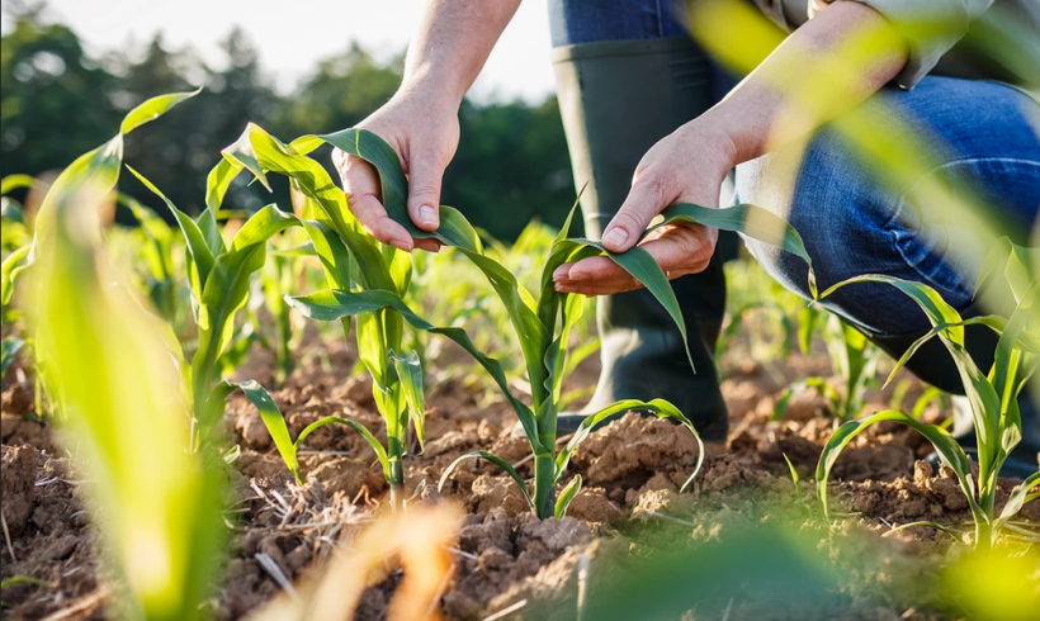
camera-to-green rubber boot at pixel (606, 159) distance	112.4 centimeters
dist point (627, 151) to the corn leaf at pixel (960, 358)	45.8 centimeters
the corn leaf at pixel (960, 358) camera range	74.1 centimeters
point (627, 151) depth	111.4 centimeters
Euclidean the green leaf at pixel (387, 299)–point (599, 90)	42.7 centimeters
